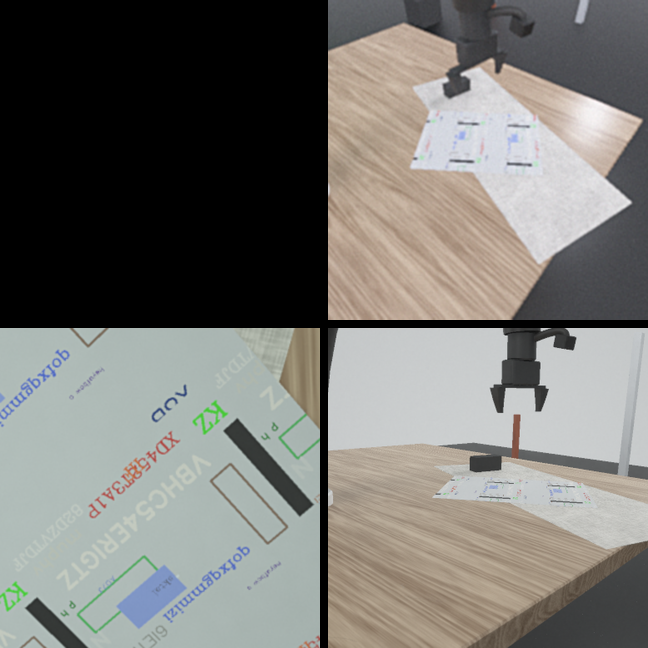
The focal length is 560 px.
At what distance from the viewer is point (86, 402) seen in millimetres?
264

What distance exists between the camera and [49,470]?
26.7 cm

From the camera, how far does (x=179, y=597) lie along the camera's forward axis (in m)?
0.29

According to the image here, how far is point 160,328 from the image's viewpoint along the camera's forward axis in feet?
0.87

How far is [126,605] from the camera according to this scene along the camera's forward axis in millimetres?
289

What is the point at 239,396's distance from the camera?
27.8 cm

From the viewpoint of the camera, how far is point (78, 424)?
26.5 centimetres

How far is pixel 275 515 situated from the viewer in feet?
0.97
